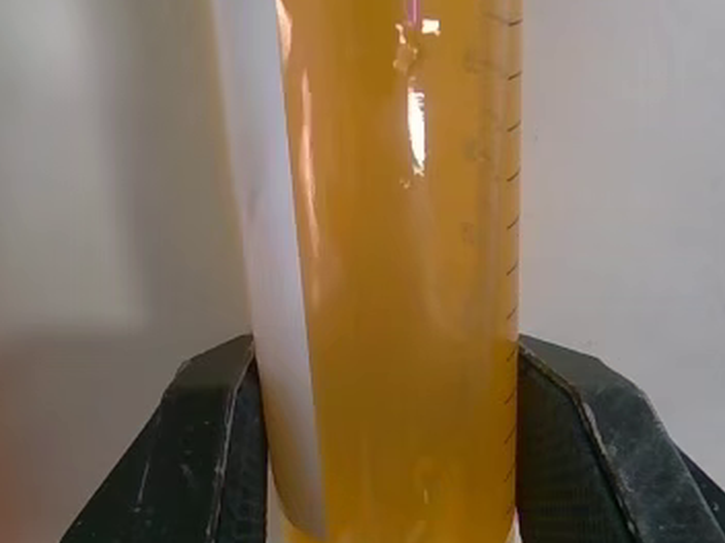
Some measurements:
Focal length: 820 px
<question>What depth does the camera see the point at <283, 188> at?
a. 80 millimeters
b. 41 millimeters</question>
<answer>a</answer>
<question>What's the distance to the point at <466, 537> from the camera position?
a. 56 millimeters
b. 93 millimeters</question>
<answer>b</answer>
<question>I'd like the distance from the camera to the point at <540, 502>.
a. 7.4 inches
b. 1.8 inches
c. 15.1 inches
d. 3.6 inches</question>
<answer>d</answer>
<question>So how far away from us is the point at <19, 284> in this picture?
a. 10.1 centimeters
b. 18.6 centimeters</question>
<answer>a</answer>
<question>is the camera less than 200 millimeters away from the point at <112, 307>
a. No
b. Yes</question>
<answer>b</answer>
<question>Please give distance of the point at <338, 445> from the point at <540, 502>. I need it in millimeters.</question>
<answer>24 millimeters.</answer>
